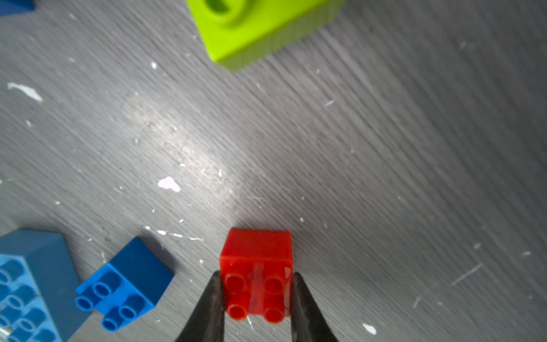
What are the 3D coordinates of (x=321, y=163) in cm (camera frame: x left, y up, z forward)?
(-2.4, 0.3, 8.4)

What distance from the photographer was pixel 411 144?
7.7cm

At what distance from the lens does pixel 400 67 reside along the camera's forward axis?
0.070 m

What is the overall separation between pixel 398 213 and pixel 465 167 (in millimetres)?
30

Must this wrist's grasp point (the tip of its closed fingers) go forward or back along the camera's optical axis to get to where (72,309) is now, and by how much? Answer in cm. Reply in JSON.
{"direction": "forward", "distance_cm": 2.7}

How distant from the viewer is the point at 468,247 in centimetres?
8.8

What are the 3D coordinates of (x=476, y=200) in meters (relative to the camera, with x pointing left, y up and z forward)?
(-0.090, -0.012, 0.082)

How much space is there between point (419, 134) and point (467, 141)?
18 millimetres

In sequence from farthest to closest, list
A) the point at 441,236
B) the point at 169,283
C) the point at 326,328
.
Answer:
1. the point at 169,283
2. the point at 441,236
3. the point at 326,328

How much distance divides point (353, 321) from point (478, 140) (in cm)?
10.3

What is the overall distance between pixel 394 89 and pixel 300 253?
0.079 metres

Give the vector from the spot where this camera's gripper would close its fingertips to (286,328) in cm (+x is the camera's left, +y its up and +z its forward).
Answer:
(-1.1, -3.8, 2.1)

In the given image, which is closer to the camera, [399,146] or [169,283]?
[399,146]

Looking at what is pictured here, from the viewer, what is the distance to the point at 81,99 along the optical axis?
0.283ft

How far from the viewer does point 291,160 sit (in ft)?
0.278

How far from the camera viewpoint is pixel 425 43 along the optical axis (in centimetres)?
6.7

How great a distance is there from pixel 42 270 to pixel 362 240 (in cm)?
17.2

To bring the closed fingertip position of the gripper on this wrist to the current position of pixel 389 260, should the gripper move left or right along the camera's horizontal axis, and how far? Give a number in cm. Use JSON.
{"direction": "right", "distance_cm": 6.0}

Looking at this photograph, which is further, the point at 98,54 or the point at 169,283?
the point at 169,283

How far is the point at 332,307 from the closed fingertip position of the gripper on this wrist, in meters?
0.043

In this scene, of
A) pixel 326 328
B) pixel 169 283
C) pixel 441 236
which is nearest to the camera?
pixel 326 328

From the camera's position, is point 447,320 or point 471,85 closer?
point 471,85

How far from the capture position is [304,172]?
8.6 centimetres

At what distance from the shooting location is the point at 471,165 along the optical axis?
0.078 meters

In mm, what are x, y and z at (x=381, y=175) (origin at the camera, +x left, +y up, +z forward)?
(-49, -2, 83)

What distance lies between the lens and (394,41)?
0.222 ft

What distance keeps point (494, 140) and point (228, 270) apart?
0.115m
